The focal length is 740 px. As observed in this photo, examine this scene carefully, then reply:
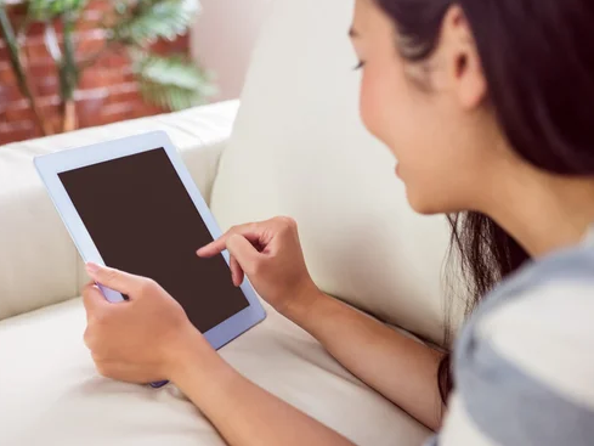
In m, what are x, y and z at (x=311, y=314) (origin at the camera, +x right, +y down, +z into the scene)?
(0.02, 0.09, 0.77)

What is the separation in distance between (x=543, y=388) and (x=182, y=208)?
533mm

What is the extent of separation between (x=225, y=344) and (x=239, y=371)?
0.18ft

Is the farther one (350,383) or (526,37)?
(350,383)

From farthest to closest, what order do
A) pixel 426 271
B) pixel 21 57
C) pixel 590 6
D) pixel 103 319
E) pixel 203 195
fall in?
pixel 21 57
pixel 203 195
pixel 426 271
pixel 103 319
pixel 590 6

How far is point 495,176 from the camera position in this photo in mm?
471

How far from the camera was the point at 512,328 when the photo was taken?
0.32 meters

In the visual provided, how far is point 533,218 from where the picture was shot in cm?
47

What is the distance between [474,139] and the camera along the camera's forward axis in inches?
17.9

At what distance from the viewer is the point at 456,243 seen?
2.39ft

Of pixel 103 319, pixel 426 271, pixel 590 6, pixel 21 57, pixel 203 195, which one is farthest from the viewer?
pixel 21 57

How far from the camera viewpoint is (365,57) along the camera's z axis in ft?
1.66

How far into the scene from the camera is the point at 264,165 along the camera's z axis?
0.90 m

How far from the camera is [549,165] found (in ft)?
1.38

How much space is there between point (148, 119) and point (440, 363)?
0.59 metres

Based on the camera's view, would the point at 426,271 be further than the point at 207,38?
No

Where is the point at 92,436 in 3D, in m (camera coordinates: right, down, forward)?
(-0.16, 0.17, 0.58)

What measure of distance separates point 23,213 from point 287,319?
32 centimetres

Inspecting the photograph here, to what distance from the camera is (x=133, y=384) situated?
0.66 meters

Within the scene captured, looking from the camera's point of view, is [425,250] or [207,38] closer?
[425,250]

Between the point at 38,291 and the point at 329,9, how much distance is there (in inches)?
18.7

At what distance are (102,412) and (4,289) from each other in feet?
0.96

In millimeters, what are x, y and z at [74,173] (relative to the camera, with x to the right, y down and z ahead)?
(-212, -48, 703)
